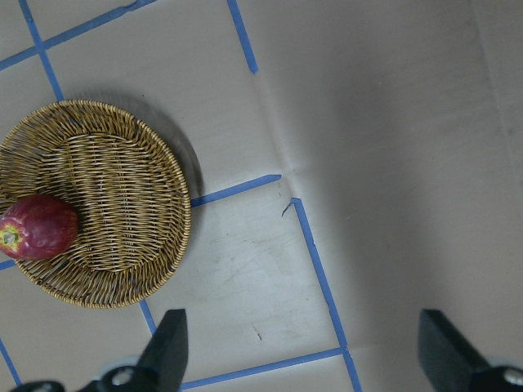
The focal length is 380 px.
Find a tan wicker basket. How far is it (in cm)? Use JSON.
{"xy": [84, 153], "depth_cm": 46.5}
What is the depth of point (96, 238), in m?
0.484
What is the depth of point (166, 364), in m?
0.114
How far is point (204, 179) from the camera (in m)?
0.464
